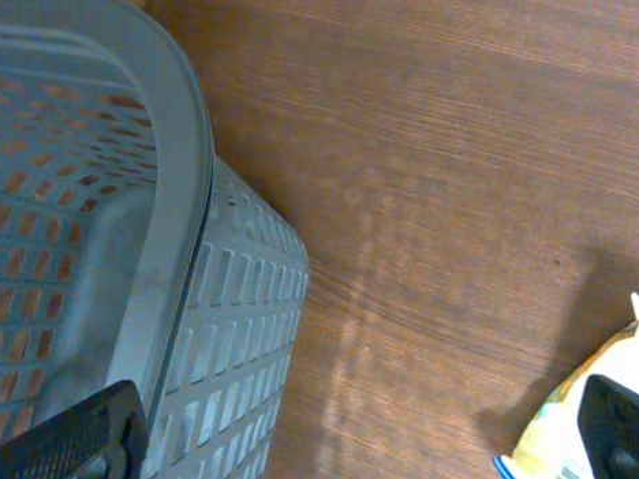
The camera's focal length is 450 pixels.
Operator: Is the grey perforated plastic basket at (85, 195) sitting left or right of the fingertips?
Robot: Left.
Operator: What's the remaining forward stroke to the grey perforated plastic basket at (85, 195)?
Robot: 33 cm.
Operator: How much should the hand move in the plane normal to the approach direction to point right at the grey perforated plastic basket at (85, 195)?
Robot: Left 27 cm, down 7 cm.
